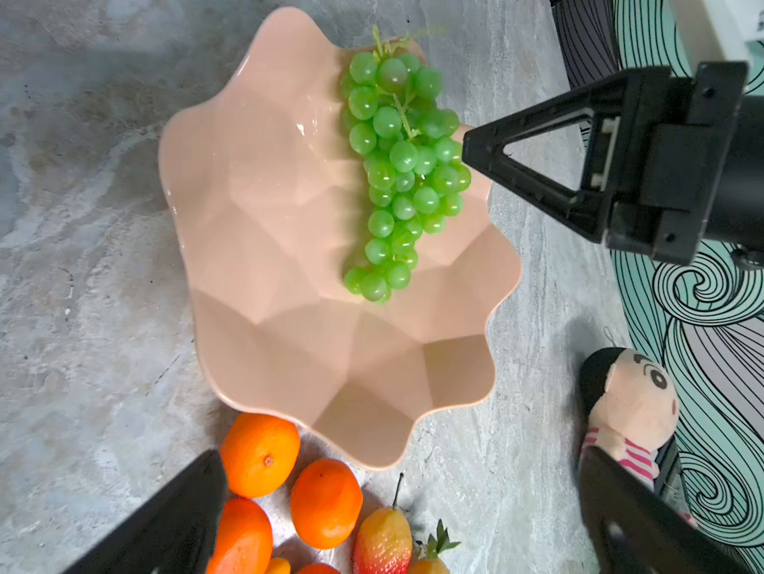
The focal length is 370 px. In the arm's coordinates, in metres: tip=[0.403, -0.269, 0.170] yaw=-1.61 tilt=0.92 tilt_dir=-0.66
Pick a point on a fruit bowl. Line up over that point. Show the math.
Fruit bowl: at (317, 357)
Going straight down, the gripper lands at: (265, 415)
Error right in the image ~ 0.042 m
Error up in the image ~ 0.024 m
Image right, in the arm's axes = (cos(yaw), sin(yaw)) = (cos(-1.61), sin(-1.61)) = (-0.039, -0.999)
Image up, in the arm's axes = (-sin(yaw), cos(yaw)) = (0.999, -0.039)
Move = error right * image right + error up * image up = 0.042 * (-0.039, -0.999) + 0.024 * (0.999, -0.039) = (0.022, -0.043) m
Target = tip + move = (0.403, -0.269) + (0.022, -0.043) = (0.425, -0.312) m
Length of the move = sqrt(0.022**2 + (-0.043)**2) = 0.048 m
Lined up before the move (within 0.02 m)? 0.048 >= 0.02, so no
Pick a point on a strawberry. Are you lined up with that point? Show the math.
Strawberry: at (383, 538)
Going straight down, the gripper lands at: (265, 415)
Error right in the image ~ 0.095 m
Error up in the image ~ -0.082 m
Image right, in the arm's axes = (cos(yaw), sin(yaw)) = (cos(-1.61), sin(-1.61)) = (-0.039, -0.999)
Image up, in the arm's axes = (-sin(yaw), cos(yaw)) = (0.999, -0.039)
Move = error right * image right + error up * image up = 0.095 * (-0.039, -0.999) + (-0.082) * (0.999, -0.039) = (-0.086, -0.092) m
Target = tip + move = (0.403, -0.269) + (-0.086, -0.092) = (0.317, -0.361) m
Length of the move = sqrt((-0.086)**2 + (-0.092)**2) = 0.126 m
Lined up (within 0.02 m)? 0.126 >= 0.02, so no
